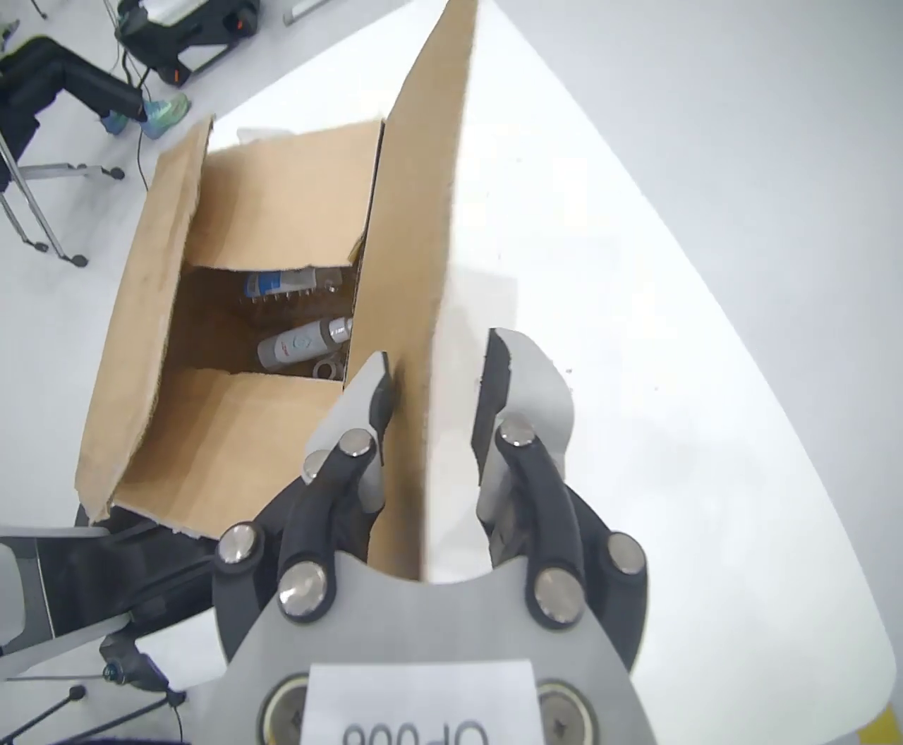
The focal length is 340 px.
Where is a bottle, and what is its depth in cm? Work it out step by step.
Position in the image: (321, 337)
Opposite edges: (300, 326), (311, 358)
Size in pixels = sqrt((311 - 300)^2 + (358 - 326)^2) = 34 px
Actual size ≈ 3.6 cm
Distance from the camera = focal length * actual size / size in pixels = 340 * 3.6 / 34 = 36.0 cm
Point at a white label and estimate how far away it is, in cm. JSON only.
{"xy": [399, 699], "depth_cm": 4.9}
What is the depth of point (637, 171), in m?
0.93
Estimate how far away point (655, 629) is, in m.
0.27
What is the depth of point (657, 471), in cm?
28.6
